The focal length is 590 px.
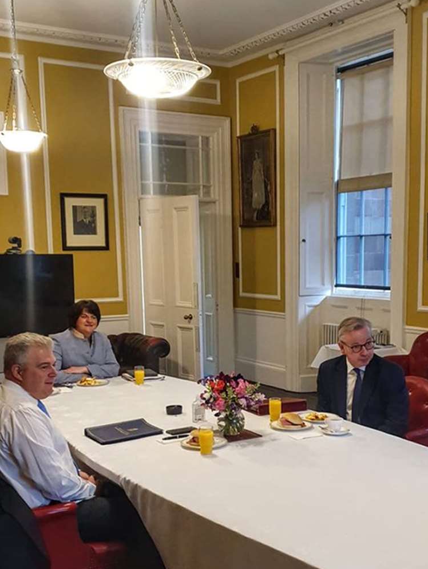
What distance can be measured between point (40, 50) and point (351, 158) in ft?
10.4

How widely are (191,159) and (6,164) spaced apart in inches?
80.9

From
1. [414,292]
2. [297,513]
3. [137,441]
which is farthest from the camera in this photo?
[414,292]

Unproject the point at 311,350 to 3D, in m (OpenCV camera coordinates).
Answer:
(1.00, 0.67, 6.10)

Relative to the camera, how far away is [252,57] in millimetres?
6195

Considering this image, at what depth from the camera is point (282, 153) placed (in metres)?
5.97

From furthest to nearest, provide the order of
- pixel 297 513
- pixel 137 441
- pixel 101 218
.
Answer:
pixel 101 218 > pixel 137 441 > pixel 297 513

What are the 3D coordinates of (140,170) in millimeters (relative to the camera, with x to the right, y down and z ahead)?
(-770, -1190, 6113)

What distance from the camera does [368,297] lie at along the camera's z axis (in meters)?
5.64

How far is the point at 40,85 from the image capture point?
5438 mm

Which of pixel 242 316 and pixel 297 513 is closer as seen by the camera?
pixel 297 513

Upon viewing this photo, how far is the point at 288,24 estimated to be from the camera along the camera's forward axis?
5.47 m

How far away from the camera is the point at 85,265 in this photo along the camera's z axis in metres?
5.77

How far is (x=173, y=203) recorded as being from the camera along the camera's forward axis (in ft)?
19.3

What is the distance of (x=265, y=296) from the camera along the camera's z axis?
6382mm

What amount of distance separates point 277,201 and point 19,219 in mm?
2571

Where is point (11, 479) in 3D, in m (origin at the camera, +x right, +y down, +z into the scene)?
(-0.70, 0.67, 2.04)

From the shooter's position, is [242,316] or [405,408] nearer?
[405,408]

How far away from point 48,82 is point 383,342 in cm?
393

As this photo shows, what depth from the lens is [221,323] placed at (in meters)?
6.71

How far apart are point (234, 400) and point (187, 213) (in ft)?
11.7

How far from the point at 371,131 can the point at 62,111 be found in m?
2.96

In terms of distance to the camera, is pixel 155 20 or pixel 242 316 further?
pixel 242 316
